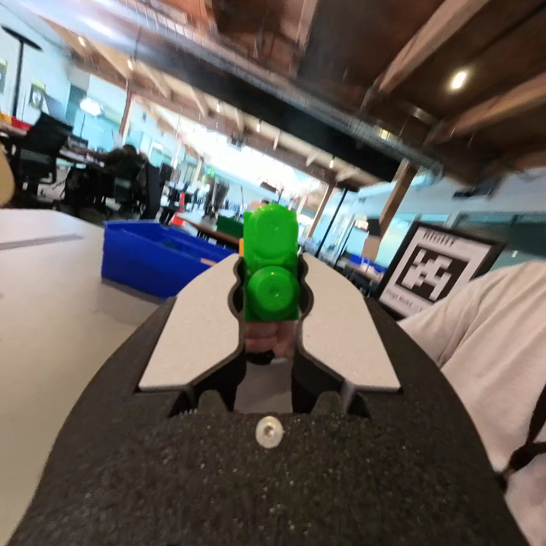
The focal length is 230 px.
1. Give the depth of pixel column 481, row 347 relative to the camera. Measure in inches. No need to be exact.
Roughly 14in.
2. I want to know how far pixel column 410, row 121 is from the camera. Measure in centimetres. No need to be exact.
Roughly 364cm.
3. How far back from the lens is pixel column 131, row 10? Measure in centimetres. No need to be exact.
Roughly 291cm.
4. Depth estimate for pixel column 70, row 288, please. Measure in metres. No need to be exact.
Roughly 0.36m.
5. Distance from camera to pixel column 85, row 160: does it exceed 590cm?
No.
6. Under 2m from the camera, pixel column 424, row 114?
No.
